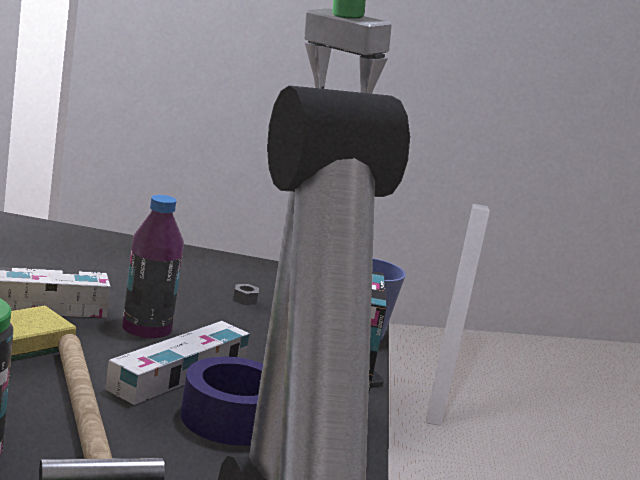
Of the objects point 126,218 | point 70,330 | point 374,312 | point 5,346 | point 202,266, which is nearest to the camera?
point 5,346

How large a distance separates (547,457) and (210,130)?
1.499 meters

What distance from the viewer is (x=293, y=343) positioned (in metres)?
0.728

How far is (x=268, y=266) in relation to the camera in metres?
1.666

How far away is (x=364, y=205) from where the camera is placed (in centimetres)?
75.8

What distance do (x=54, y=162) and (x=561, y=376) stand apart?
6.809 feet

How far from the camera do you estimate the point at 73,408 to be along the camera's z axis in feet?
3.697

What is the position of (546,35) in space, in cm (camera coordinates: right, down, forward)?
(77.5, -70.0, 382.5)

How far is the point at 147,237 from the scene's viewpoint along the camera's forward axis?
4.325 feet

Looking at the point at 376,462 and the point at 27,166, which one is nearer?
the point at 376,462

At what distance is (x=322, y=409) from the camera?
0.702 metres

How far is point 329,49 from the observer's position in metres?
1.611

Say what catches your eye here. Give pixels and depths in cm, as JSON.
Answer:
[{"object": "hammer", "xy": [92, 431], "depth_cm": 106.7}, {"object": "bottle", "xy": [154, 272], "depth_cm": 132.5}]

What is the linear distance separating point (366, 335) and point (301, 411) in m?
0.068

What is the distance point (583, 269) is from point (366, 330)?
11.672ft

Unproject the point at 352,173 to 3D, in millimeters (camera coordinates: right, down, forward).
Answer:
(22, -45, 759)

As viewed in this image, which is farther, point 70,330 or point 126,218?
point 126,218

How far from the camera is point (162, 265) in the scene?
1.324 m
